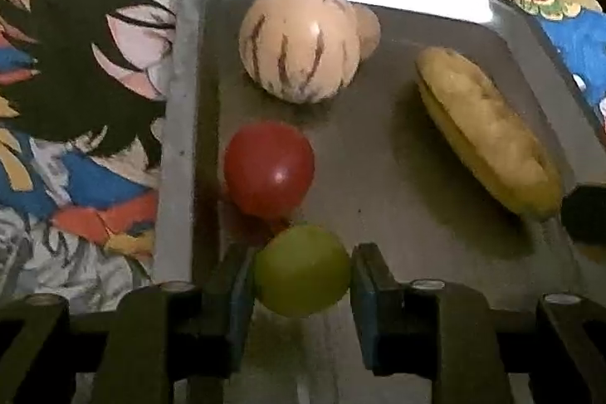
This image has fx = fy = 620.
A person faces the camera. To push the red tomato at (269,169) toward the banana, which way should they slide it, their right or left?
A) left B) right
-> A
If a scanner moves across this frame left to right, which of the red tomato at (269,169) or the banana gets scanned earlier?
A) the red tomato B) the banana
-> A
